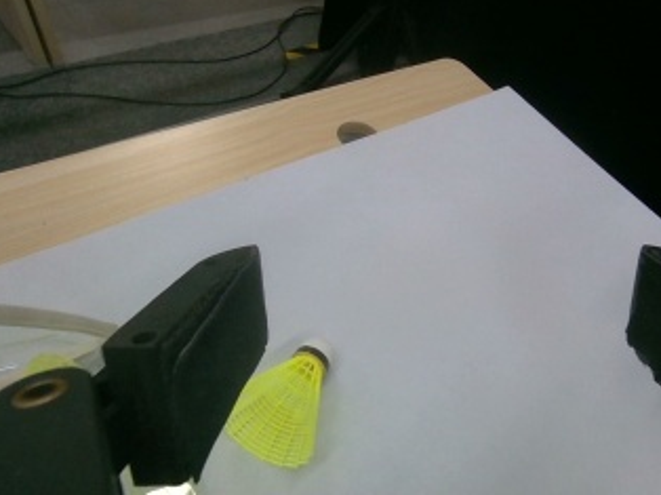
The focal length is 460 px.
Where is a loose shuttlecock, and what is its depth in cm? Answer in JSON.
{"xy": [281, 405], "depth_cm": 29.3}
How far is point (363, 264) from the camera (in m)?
0.393
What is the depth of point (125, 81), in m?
1.343
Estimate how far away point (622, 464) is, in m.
0.355
